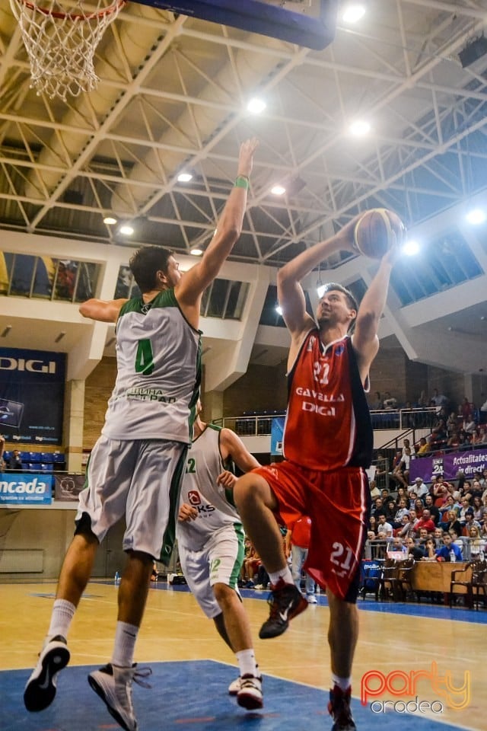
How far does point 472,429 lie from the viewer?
77.2ft

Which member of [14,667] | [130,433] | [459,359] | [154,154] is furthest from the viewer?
[459,359]

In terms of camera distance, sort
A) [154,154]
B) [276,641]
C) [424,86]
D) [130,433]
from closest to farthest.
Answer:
1. [130,433]
2. [276,641]
3. [424,86]
4. [154,154]

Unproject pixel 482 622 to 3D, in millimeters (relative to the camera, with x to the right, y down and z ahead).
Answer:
(3410, 3659, 11273)

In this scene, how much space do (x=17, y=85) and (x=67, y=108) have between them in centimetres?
158

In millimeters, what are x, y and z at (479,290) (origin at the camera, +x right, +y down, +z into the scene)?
(7046, -2242, 23672)

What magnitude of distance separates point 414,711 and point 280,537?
1405 millimetres

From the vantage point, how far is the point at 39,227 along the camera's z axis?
2678 centimetres

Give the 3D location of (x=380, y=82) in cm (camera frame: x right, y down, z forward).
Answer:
(319, -660, 1848)

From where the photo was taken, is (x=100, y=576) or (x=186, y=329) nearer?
(x=186, y=329)

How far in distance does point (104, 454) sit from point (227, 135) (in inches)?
724

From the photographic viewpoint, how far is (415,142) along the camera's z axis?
62.4ft

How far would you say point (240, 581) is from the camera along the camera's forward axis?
2155cm

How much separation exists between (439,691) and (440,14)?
14.9 meters

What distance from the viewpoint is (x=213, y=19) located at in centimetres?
500

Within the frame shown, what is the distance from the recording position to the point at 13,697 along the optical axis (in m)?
4.80

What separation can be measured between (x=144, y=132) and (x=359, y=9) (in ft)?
31.7

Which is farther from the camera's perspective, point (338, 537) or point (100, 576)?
point (100, 576)

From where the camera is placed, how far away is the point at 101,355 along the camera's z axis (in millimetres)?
27516

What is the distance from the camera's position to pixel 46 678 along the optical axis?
11.4 feet

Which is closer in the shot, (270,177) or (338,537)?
(338,537)

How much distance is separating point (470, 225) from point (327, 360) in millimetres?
19196

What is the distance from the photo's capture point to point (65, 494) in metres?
27.0
